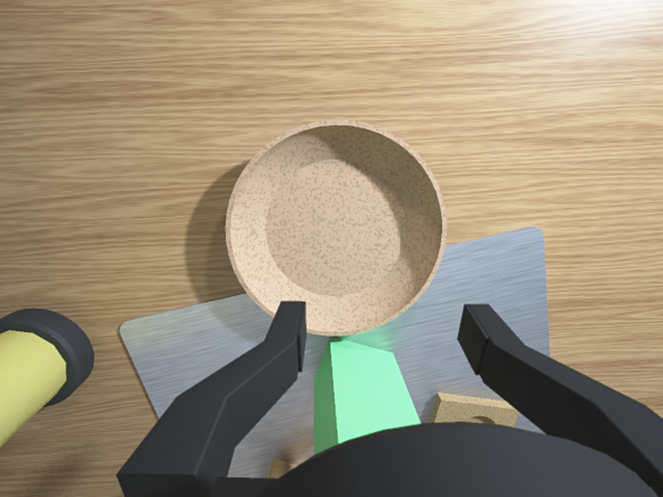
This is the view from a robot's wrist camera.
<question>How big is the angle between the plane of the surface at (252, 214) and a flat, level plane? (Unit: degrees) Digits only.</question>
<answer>34</answer>
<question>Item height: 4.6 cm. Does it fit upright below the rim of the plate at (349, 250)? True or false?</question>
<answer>False.</answer>
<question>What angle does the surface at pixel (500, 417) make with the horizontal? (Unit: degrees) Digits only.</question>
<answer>1</answer>
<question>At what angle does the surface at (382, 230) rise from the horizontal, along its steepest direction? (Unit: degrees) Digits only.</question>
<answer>0</answer>
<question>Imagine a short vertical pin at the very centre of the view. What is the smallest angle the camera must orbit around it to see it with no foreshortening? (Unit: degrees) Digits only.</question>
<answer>74</answer>
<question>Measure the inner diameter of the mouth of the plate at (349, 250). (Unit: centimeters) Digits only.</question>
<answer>17.0</answer>
